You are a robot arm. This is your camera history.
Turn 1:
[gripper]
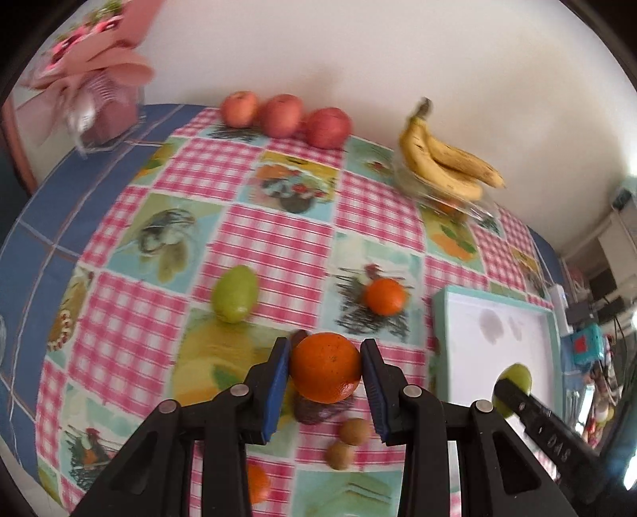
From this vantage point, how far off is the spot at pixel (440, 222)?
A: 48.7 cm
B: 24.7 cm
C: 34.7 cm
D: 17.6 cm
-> C: 34.7 cm
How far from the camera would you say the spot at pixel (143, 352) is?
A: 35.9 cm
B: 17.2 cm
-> B: 17.2 cm
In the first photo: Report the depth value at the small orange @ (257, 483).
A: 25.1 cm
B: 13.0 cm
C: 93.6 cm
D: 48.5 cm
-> B: 13.0 cm
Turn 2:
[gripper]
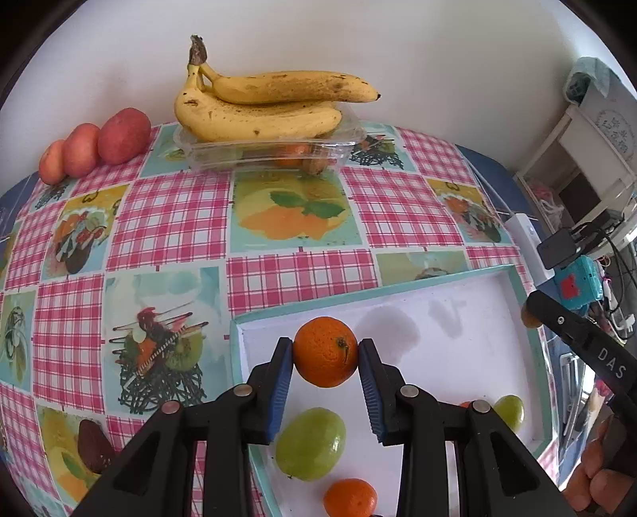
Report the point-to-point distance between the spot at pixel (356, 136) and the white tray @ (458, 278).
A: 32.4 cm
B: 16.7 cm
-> B: 16.7 cm
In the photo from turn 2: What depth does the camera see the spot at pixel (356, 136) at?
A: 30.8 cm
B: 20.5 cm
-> B: 20.5 cm
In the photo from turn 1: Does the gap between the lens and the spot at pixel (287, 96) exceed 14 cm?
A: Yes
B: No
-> A: Yes
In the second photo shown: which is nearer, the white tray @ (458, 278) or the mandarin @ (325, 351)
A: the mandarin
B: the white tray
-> A: the mandarin
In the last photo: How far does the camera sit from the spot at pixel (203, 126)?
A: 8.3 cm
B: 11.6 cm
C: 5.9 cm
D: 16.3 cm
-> D: 16.3 cm
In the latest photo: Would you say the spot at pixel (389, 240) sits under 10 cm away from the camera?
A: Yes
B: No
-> B: No
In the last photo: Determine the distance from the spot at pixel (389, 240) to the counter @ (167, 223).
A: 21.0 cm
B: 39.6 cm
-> A: 21.0 cm
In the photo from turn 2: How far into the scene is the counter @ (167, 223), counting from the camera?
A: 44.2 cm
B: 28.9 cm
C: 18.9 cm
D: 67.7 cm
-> C: 18.9 cm
